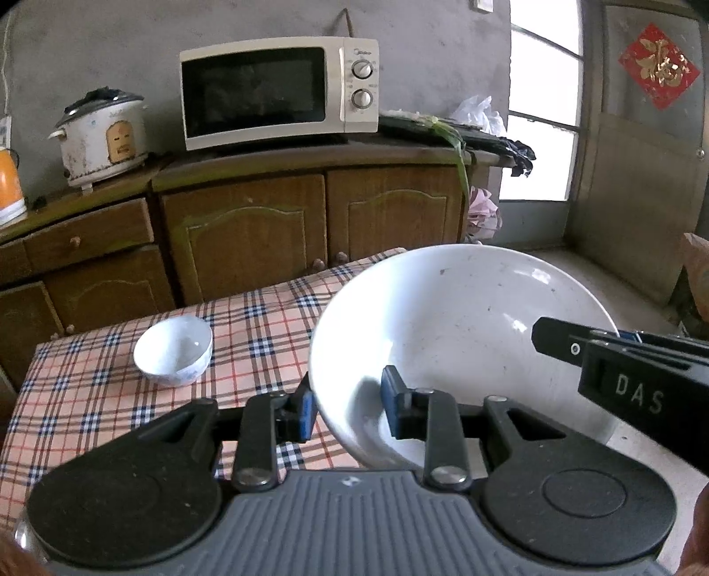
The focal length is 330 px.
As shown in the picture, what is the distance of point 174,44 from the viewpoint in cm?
72.0

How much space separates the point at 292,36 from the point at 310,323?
98.5 centimetres

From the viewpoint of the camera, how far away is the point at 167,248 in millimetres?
674

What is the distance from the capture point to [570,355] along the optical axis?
0.392 ft

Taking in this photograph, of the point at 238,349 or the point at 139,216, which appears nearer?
the point at 238,349

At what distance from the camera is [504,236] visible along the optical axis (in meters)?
1.79

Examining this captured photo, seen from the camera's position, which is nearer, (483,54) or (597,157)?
(483,54)

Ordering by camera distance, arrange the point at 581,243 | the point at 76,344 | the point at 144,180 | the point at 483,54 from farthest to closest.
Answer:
the point at 581,243, the point at 483,54, the point at 144,180, the point at 76,344

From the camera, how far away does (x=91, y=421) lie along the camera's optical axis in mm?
364

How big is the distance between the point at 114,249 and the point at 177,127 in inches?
22.04

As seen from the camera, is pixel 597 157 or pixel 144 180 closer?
pixel 144 180

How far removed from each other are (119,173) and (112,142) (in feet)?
0.31

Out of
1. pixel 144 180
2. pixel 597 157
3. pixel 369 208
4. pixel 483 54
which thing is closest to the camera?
pixel 144 180

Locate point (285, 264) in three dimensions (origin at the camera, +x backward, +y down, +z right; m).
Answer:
(-0.770, -0.090, -0.160)

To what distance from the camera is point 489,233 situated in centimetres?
104.3

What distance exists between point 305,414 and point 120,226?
70.2 centimetres

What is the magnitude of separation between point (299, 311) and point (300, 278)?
221mm

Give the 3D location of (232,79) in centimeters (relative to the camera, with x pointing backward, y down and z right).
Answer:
(-57.1, -48.9, -26.3)

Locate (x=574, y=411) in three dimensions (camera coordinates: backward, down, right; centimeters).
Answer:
(-12.7, 5.3, 10.7)

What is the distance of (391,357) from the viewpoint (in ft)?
0.59

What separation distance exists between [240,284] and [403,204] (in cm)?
44.2

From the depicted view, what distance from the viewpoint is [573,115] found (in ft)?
4.93

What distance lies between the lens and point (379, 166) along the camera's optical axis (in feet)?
2.33
